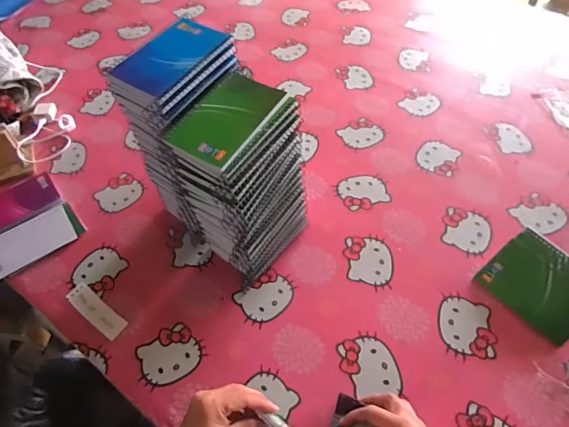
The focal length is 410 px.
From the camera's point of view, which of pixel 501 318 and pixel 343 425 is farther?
pixel 501 318

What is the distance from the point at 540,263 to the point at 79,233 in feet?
2.264

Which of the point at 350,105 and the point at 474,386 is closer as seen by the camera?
the point at 474,386

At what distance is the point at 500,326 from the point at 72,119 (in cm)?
81.0

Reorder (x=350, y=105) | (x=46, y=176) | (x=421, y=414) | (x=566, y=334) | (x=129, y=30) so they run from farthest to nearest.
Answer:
(x=129, y=30) > (x=350, y=105) > (x=46, y=176) > (x=566, y=334) > (x=421, y=414)

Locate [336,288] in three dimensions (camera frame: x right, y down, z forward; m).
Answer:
(0.075, 0.109, 0.605)

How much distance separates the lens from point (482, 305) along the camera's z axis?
1.945ft

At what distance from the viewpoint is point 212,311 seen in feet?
1.917

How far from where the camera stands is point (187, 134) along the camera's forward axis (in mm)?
441

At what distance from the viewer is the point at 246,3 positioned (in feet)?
3.476

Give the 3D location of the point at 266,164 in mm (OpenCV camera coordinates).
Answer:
(-21, -55, 464)

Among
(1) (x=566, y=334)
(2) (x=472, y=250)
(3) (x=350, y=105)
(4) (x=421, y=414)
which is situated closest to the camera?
(4) (x=421, y=414)

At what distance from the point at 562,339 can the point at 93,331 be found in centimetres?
62.8

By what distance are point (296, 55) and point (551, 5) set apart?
2.006m

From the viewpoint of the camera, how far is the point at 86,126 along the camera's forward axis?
78.9 cm

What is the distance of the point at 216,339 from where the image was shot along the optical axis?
0.562 m

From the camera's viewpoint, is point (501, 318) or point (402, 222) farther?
point (402, 222)

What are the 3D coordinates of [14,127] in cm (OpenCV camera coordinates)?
(-51.8, -16.6, 75.5)

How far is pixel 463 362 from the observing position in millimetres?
550

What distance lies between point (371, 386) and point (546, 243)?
31.8 cm

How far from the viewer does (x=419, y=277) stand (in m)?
0.619

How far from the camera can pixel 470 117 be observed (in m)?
0.808

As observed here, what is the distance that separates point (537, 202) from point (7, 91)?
996 mm
